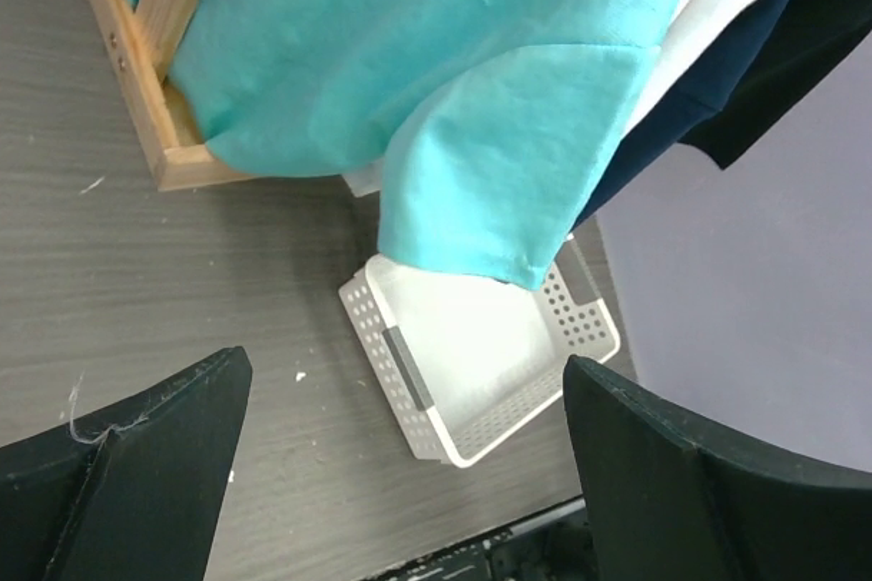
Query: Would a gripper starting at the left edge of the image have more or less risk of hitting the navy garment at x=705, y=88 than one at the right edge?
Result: less
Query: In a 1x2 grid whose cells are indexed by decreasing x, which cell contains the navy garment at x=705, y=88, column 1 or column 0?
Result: column 0
